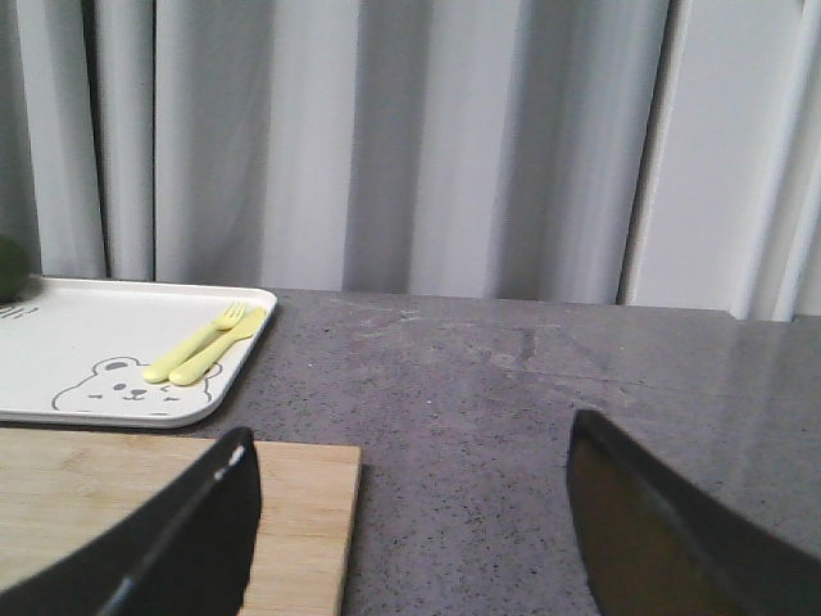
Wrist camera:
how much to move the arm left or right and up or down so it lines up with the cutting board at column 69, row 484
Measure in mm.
left 199, down 161
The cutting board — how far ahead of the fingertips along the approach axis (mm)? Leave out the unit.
206
